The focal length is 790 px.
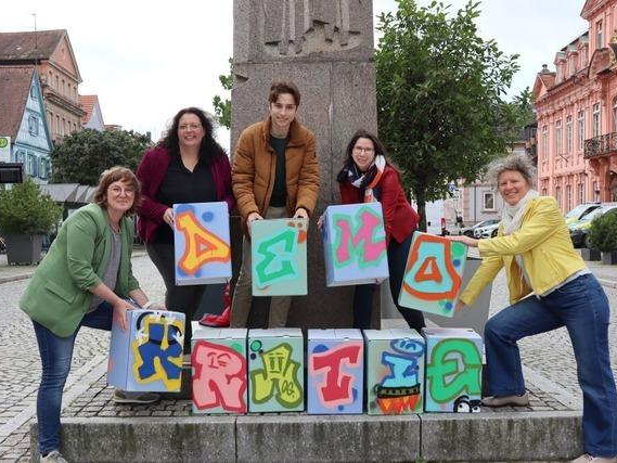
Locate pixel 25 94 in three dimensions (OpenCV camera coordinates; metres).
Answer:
(-16.75, -8.09, 46.97)

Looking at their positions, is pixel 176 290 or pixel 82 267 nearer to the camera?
pixel 82 267

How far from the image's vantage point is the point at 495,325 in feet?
15.6

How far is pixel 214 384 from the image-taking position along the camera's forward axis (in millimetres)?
4682

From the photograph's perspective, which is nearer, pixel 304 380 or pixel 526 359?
pixel 304 380

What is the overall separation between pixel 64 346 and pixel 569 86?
5011 cm

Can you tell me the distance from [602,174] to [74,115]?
127ft

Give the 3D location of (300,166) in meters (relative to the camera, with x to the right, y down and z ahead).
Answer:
(-0.05, -0.43, 5.29)

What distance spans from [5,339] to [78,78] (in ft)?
185

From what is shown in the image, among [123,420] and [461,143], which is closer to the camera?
[123,420]

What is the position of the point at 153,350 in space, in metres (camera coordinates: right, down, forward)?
(-0.90, 0.69, 4.60)

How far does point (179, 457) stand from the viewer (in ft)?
14.8

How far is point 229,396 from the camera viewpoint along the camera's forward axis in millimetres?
4698

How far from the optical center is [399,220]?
538 centimetres

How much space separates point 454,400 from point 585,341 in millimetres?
835

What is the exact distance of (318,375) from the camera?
4.68 meters

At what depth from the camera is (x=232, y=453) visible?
14.8ft

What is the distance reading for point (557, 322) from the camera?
461 cm

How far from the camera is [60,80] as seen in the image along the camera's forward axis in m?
58.7

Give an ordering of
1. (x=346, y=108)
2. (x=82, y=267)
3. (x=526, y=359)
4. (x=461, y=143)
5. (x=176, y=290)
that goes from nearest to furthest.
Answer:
(x=82, y=267), (x=176, y=290), (x=346, y=108), (x=526, y=359), (x=461, y=143)

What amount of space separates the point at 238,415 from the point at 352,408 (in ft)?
2.23

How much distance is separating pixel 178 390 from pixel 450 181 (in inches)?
399

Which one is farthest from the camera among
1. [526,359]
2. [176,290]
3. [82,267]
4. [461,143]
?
[461,143]
